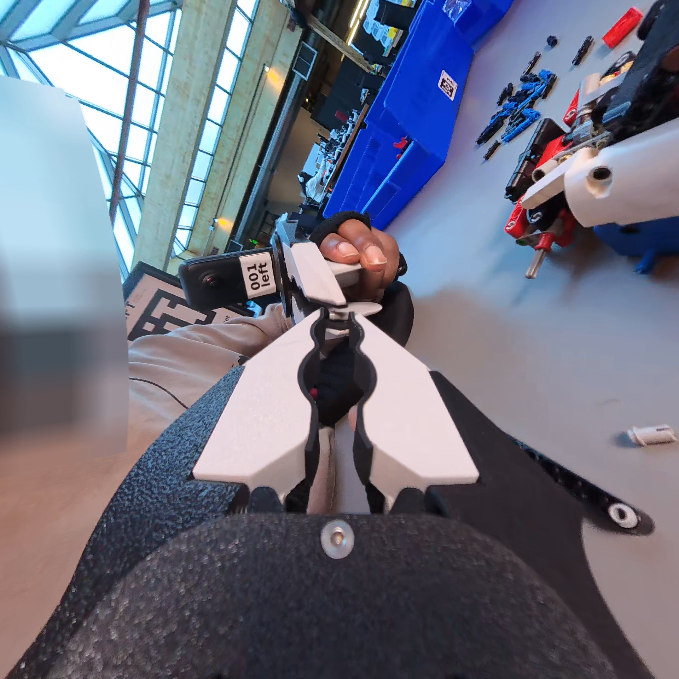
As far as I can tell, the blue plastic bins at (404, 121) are 33 cm from the camera.
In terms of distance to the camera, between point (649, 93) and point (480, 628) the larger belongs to point (649, 93).
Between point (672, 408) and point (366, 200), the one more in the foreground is point (672, 408).
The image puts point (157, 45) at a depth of 459 cm.
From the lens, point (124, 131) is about 418 cm away.
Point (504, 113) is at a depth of 27 cm.
